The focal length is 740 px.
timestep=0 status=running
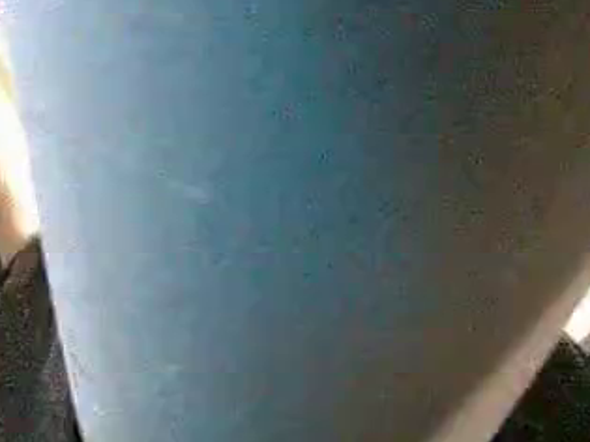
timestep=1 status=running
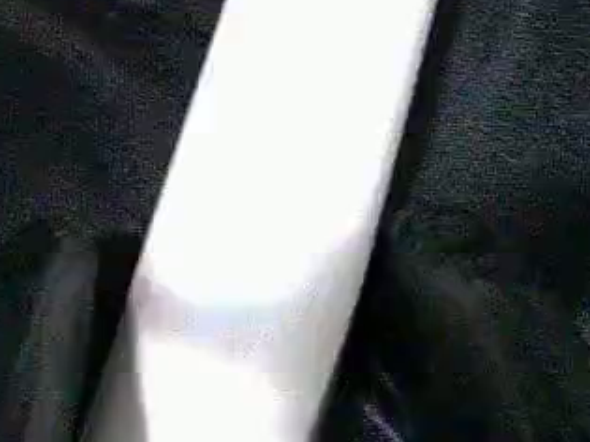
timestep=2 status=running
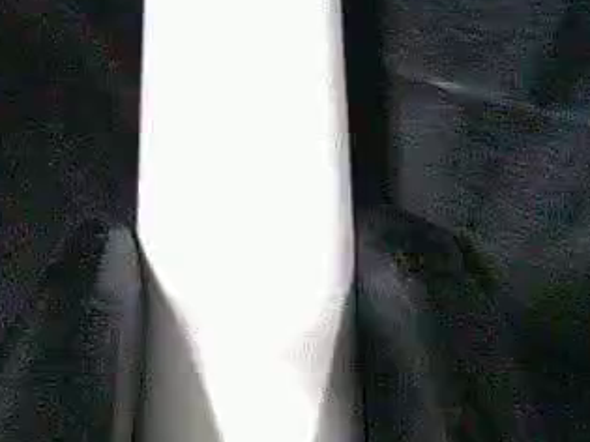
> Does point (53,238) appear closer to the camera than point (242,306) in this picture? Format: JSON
{"value": false}
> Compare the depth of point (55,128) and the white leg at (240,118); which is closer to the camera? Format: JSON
{"value": "white leg at (240,118)"}
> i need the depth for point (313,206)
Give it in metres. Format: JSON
{"value_m": 0.099}
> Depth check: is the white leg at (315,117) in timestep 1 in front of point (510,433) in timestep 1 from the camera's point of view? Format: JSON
{"value": false}
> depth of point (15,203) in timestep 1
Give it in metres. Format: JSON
{"value_m": 0.113}
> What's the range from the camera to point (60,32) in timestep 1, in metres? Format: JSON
{"value_m": 0.122}
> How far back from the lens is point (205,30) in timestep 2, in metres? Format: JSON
{"value_m": 0.108}
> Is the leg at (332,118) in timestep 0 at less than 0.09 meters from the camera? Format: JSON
{"value": true}
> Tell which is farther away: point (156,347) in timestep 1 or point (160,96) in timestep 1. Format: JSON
{"value": "point (160,96) in timestep 1"}
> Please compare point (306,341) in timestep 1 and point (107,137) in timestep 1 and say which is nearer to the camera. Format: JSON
{"value": "point (306,341) in timestep 1"}
